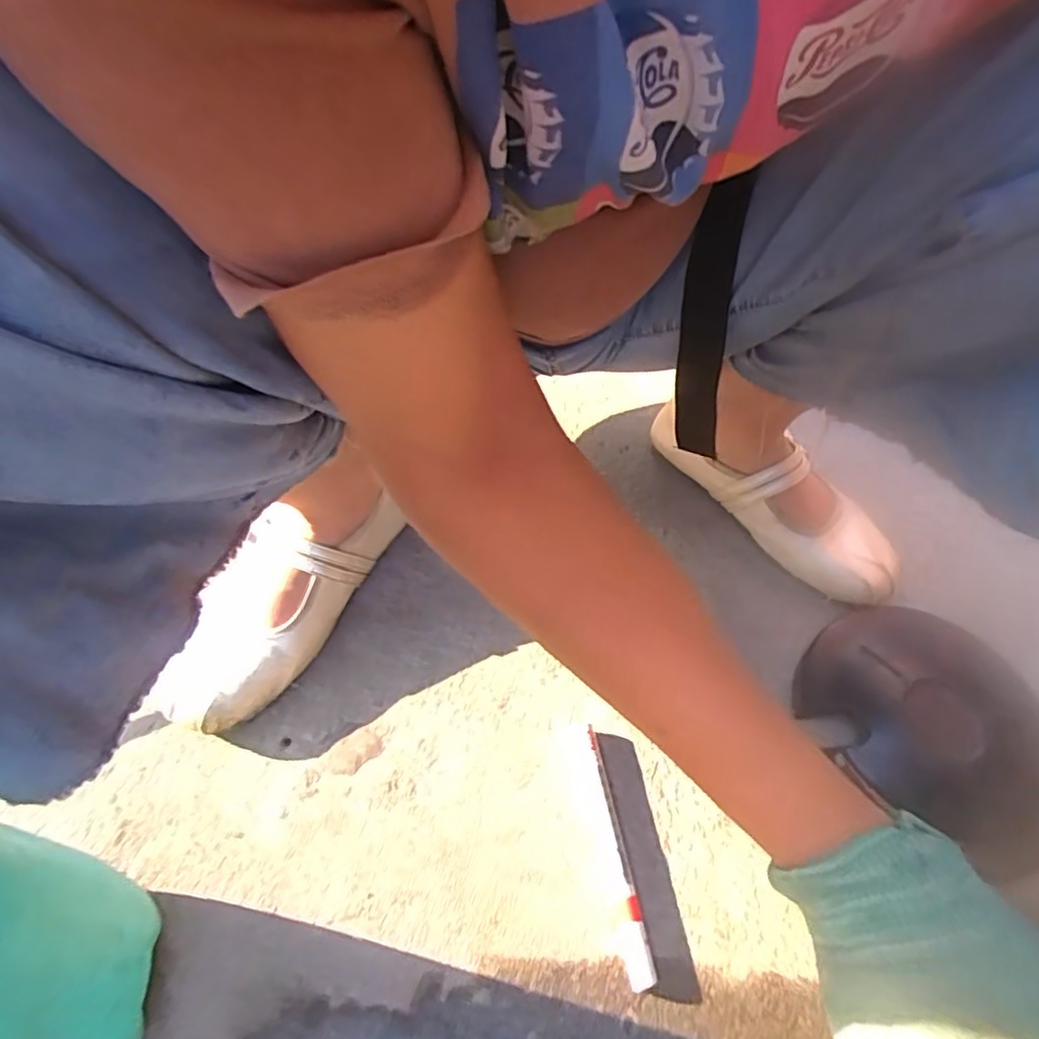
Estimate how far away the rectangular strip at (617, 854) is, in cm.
39.3
